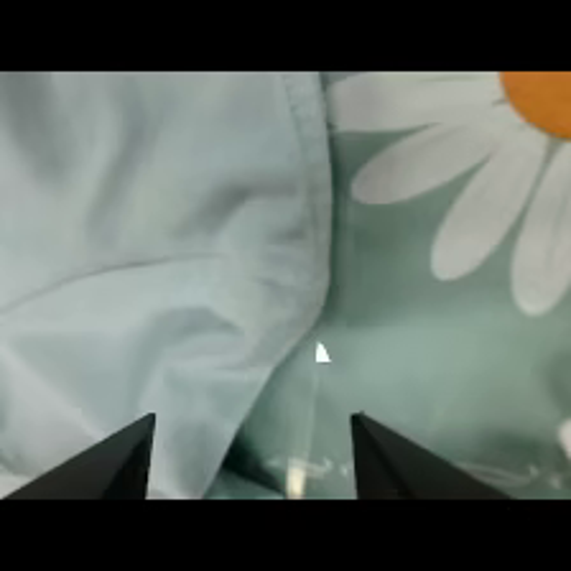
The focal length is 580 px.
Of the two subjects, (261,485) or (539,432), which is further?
(261,485)

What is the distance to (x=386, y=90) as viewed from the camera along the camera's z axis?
12.9 cm

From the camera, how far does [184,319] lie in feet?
0.633

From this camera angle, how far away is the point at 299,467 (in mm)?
219

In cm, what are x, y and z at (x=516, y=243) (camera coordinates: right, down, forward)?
(6.2, -1.7, 13.6)

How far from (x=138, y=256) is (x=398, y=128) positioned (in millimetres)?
91

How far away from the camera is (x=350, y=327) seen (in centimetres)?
17.1

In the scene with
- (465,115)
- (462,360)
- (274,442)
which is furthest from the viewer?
(274,442)

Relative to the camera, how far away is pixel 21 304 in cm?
23.1

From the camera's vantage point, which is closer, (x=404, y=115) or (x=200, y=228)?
(x=404, y=115)

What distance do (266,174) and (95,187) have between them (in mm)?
58

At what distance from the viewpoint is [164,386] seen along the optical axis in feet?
0.714

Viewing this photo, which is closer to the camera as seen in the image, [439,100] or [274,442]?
[439,100]

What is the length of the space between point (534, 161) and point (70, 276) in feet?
0.492

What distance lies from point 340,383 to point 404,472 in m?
0.042

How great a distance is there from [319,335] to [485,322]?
0.047m

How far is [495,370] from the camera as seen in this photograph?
0.518ft

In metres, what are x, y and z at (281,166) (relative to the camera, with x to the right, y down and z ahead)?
(0.009, -0.039, 0.150)

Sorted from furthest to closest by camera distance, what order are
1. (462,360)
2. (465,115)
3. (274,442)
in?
(274,442) → (462,360) → (465,115)

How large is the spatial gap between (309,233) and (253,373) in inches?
2.29

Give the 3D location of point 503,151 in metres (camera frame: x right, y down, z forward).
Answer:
(0.055, -0.036, 0.126)

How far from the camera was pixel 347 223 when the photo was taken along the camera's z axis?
0.500 ft

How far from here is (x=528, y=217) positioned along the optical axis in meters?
0.131
